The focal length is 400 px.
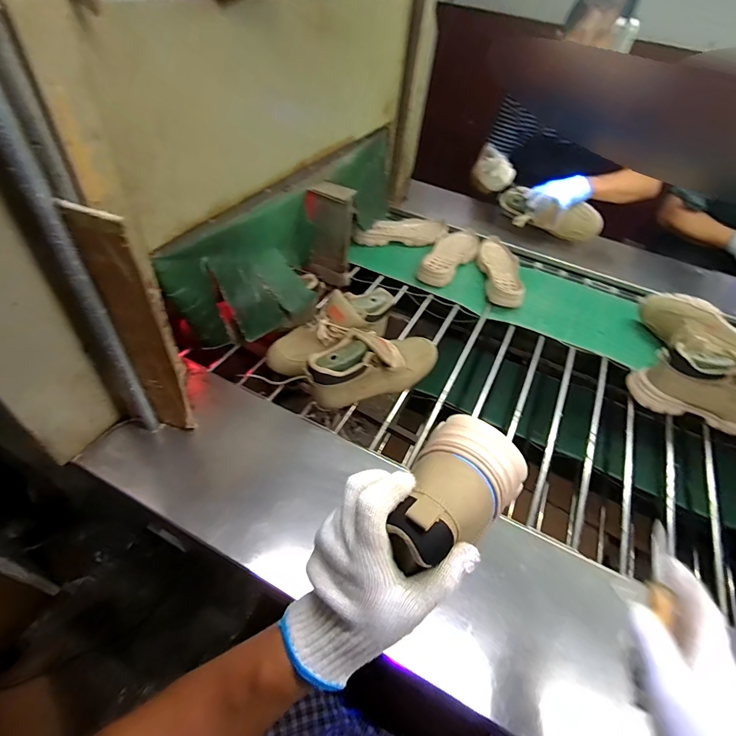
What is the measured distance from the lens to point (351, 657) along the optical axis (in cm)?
30.1

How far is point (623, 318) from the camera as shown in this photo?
99.9 cm

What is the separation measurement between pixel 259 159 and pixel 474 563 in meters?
0.646

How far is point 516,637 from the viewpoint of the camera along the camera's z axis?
54.8 cm

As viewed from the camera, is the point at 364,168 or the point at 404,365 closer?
the point at 404,365

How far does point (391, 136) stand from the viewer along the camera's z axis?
1103mm

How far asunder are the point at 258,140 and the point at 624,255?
149.2 cm

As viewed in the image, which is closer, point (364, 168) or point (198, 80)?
point (198, 80)

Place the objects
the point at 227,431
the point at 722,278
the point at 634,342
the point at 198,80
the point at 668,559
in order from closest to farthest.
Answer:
the point at 668,559 → the point at 198,80 → the point at 227,431 → the point at 634,342 → the point at 722,278

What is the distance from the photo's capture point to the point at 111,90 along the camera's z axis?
41.8 centimetres

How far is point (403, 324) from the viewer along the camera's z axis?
0.958m

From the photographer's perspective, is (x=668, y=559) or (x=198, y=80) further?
(x=198, y=80)

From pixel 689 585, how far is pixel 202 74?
754 millimetres

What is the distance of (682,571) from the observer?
0.359 metres

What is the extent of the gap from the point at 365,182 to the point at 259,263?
453 mm

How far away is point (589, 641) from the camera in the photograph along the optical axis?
481 mm

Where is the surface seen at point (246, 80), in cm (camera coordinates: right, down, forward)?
(-16.9, -40.0, 56.1)

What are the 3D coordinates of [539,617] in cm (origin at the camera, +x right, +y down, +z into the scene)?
(22.5, 32.8, 52.9)

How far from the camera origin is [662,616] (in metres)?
0.345

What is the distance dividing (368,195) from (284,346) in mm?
544

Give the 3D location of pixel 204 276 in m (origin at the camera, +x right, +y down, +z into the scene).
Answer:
(-0.272, -0.152, 0.670)

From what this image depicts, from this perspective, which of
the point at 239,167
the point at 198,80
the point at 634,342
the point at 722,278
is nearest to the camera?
the point at 198,80

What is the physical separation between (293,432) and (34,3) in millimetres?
632
